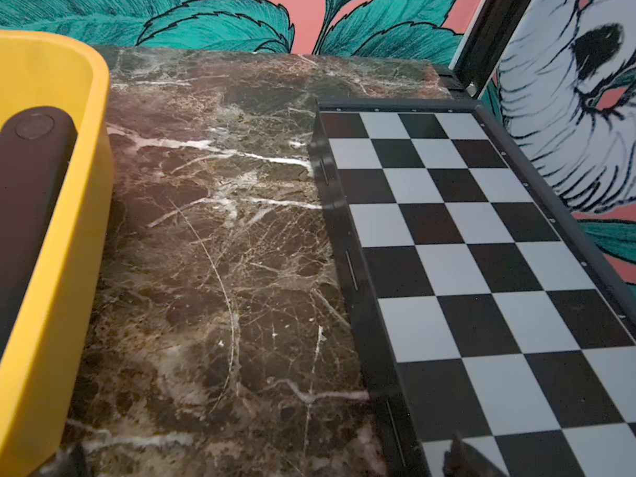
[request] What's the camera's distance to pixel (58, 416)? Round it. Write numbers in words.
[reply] eleven centimetres
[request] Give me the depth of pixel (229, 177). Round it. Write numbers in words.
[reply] twenty-five centimetres
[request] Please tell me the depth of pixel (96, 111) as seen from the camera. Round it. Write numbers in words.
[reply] fifteen centimetres
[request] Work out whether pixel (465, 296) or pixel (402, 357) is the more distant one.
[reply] pixel (465, 296)
